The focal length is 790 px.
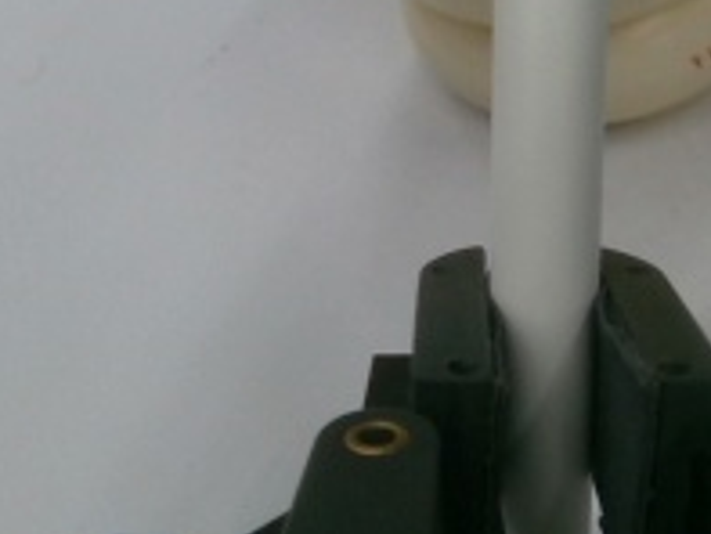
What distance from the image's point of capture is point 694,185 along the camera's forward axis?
176mm

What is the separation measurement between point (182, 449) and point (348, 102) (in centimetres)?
10.7

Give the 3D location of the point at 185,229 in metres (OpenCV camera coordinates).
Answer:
(-0.047, -0.011, 0.230)

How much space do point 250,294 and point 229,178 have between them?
0.04m

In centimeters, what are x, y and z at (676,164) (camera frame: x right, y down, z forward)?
(7.7, -2.5, 18.1)

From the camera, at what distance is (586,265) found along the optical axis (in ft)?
0.28

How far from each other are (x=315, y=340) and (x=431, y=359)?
11.7 centimetres

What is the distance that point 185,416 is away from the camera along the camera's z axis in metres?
0.20

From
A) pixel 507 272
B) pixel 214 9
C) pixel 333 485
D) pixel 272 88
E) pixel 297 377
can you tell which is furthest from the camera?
pixel 214 9

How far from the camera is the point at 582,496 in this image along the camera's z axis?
3.58 inches

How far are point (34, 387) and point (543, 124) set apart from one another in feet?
0.59

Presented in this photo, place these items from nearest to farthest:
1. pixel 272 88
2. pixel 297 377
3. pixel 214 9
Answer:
pixel 297 377, pixel 272 88, pixel 214 9

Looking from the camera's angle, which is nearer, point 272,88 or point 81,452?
point 81,452

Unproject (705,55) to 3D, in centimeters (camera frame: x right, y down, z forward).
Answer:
(7.9, -4.8, 16.9)

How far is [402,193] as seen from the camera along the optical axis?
207mm

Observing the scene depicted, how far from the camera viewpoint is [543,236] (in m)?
0.08

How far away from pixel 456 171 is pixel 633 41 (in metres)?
0.06

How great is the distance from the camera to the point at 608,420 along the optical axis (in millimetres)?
84

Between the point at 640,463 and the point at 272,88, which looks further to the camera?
the point at 272,88

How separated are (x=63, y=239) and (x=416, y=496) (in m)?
0.21

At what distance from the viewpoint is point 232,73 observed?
25.9 centimetres

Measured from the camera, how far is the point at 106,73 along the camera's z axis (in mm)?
284

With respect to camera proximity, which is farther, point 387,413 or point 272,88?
point 272,88
